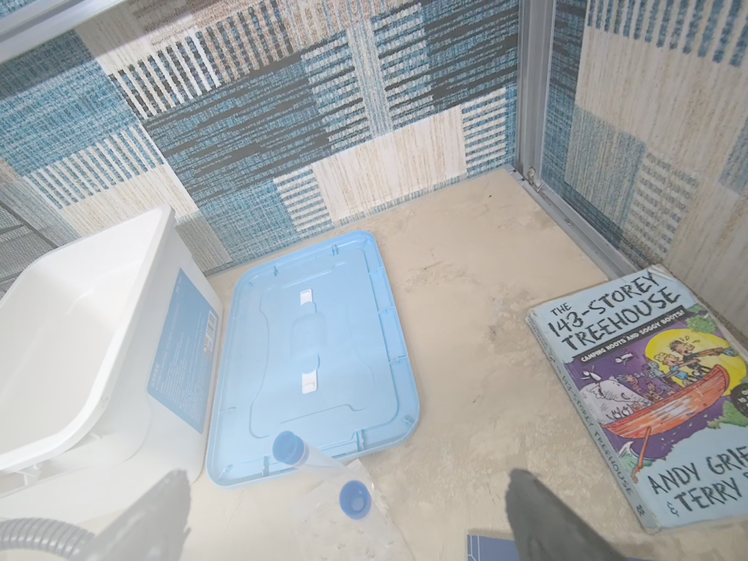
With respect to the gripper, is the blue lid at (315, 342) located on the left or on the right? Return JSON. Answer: {"answer": "left"}
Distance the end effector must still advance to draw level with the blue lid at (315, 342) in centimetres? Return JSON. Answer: {"answer_cm": 32}
